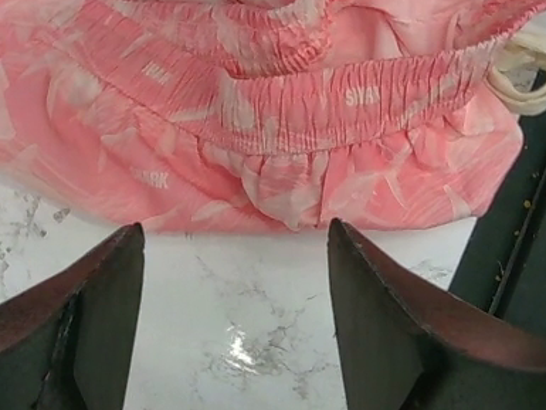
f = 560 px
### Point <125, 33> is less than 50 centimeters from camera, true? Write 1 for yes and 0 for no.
1

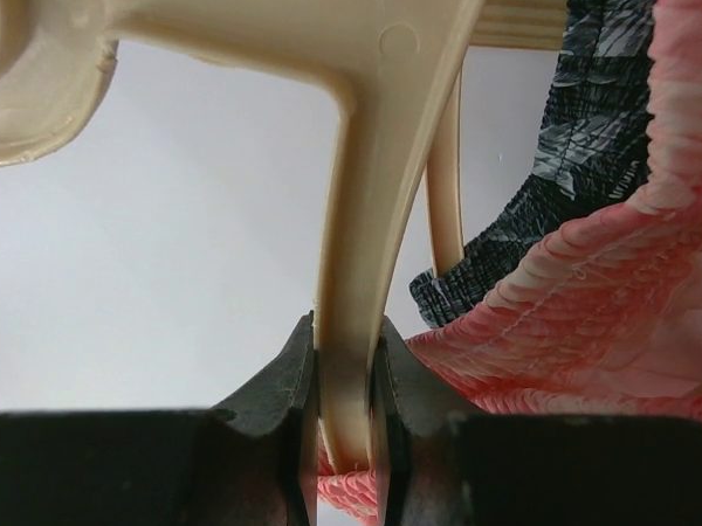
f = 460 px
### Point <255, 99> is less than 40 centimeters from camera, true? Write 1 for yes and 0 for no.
1

